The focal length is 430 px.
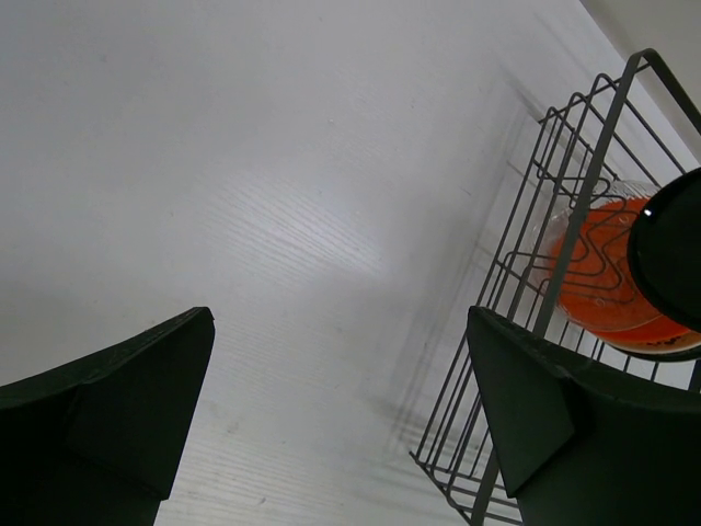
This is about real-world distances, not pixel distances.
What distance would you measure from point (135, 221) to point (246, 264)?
77 millimetres

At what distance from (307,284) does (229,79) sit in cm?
15.5

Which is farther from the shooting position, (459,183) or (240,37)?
(459,183)

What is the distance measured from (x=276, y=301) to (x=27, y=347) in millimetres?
152

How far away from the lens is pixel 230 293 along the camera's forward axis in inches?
11.83

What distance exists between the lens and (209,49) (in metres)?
0.286

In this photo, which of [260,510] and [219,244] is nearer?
[219,244]

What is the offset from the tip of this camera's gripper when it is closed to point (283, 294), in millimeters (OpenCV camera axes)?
(-47, 2, 170)

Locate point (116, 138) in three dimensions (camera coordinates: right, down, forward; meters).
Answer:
(-0.146, -0.081, 0.262)

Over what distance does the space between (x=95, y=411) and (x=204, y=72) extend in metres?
0.263

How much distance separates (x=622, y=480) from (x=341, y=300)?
0.284 m

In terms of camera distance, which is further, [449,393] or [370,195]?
[449,393]

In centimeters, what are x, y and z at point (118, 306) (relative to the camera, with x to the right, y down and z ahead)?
(-14.7, 2.3, 26.7)

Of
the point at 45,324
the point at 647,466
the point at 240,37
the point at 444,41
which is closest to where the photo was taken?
the point at 647,466

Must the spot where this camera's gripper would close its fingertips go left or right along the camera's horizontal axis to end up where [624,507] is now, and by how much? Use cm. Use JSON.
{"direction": "right", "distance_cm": 4.9}

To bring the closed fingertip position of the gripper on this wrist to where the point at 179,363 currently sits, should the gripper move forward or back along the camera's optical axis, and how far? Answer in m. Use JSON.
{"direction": "back", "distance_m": 0.030}

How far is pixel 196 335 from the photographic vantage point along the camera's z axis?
5.22 inches

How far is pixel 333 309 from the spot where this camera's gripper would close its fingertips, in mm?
192

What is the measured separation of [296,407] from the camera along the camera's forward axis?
329mm

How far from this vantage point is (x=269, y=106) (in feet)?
1.011

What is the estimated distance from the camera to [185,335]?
0.124 meters

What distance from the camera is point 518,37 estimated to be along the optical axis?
427 millimetres

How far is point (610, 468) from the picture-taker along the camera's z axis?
6.6cm

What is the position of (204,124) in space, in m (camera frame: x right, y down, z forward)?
(-0.101, -0.097, 0.287)

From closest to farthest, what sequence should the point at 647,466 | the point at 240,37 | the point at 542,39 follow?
1. the point at 647,466
2. the point at 240,37
3. the point at 542,39

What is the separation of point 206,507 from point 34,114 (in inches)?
10.82

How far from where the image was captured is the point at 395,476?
380 mm
